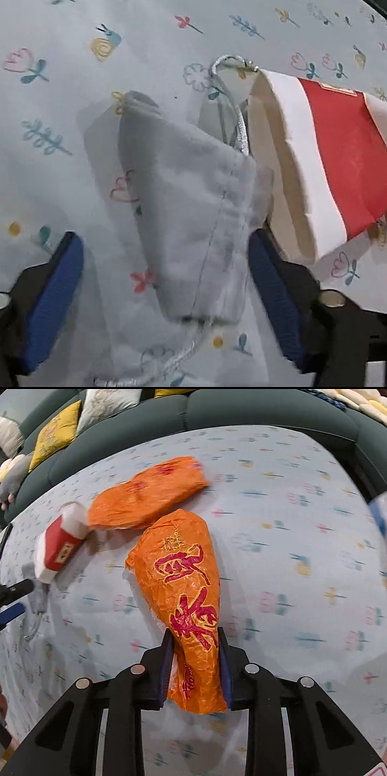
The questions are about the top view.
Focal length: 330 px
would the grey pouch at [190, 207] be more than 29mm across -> yes
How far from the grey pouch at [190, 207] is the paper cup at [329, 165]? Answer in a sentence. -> It's about 65mm.
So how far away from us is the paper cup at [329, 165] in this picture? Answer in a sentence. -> It's about 133mm away.
